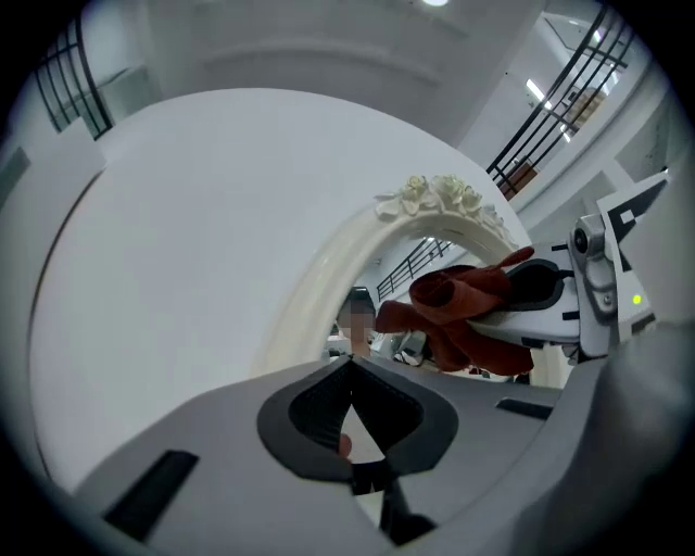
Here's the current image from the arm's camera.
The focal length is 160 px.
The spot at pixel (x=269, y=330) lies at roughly 111 mm from the camera.
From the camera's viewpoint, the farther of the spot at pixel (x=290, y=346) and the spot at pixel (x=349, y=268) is the spot at pixel (x=349, y=268).
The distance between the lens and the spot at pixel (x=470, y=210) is 218 mm.
